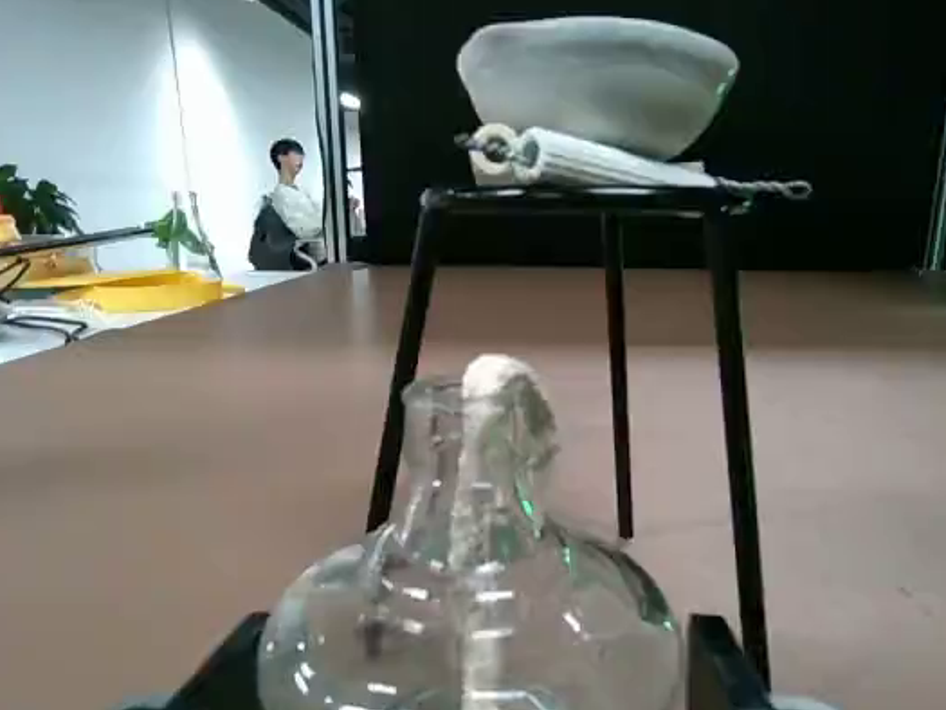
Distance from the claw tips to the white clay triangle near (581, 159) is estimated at 10.1 cm.
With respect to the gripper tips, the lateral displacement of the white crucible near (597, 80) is 2.2 cm to the right.
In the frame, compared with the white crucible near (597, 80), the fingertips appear lower.
